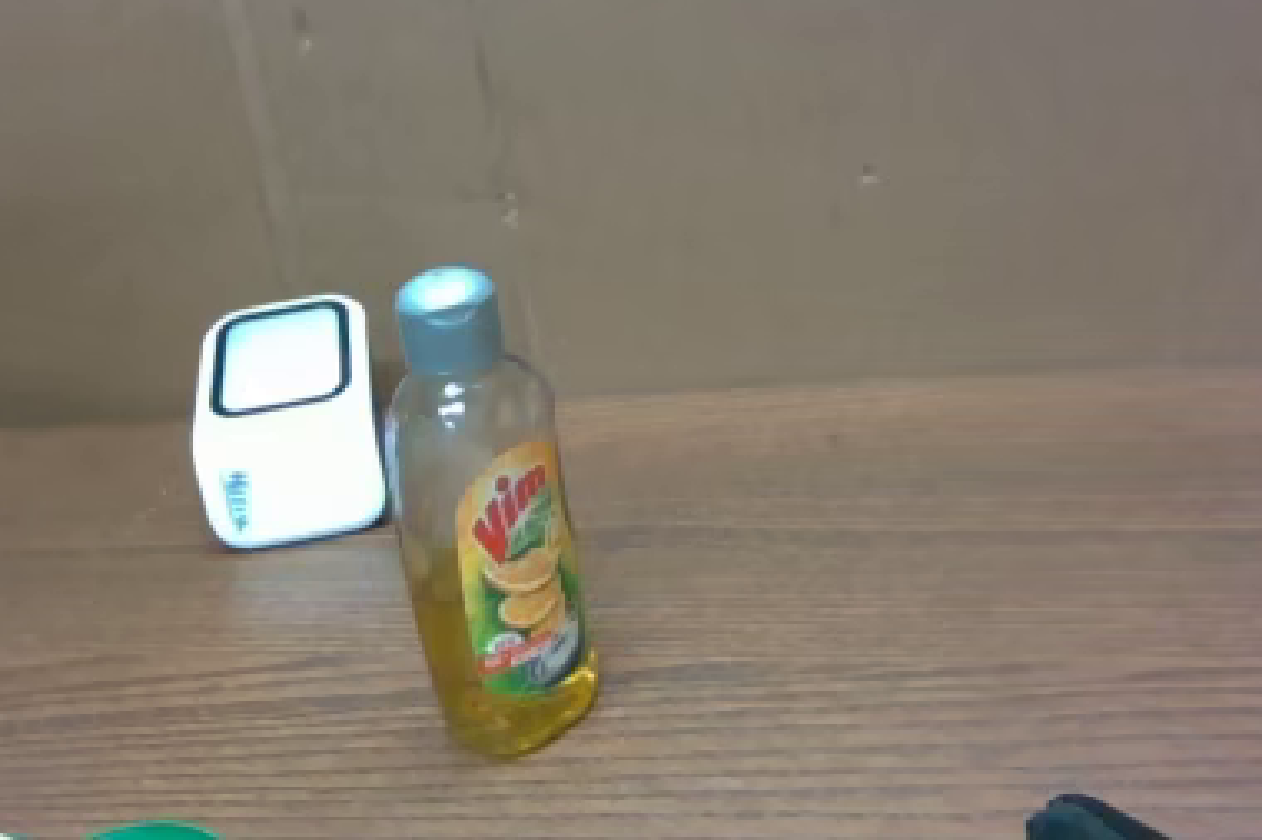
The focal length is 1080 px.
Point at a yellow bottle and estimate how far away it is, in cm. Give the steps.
Position in the image: (469, 423)
Edge pixels: (396, 526), (562, 497)
Size in pixels = sqrt((562 - 396)^2 + (526 - 497)^2) = 169 px
Real size: about 5.5 cm
Depth = focal length * real size / size in pixels = 1080 * 5.5 / 169 = 35.1 cm
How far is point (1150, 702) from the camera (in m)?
0.346
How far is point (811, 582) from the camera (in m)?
0.435
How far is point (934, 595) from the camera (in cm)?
41.5
